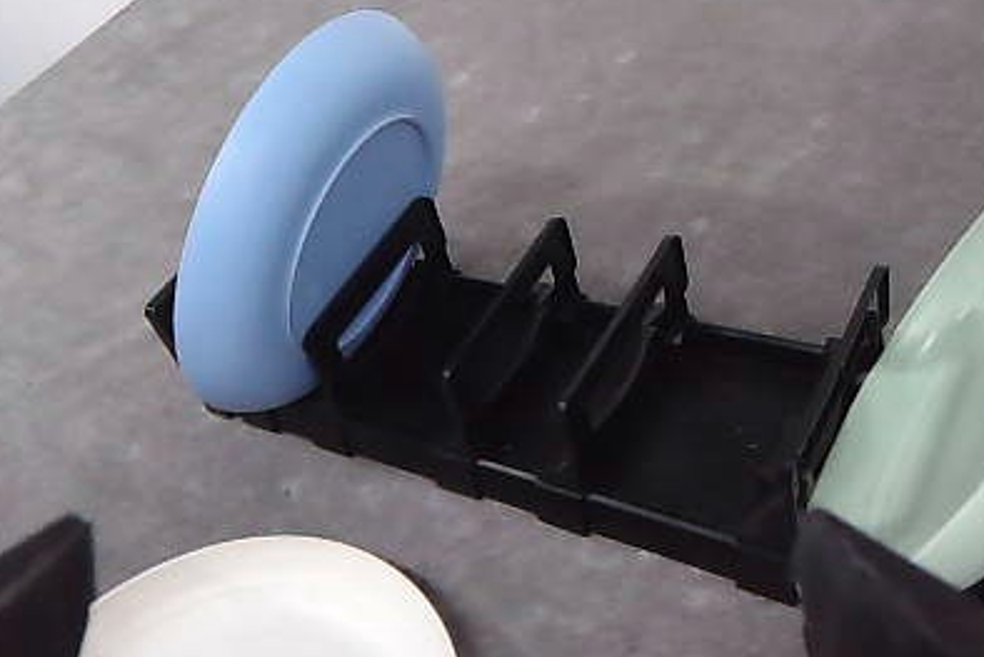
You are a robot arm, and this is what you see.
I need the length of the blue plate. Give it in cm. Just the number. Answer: 18.3
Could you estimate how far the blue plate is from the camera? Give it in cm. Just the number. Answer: 46.5
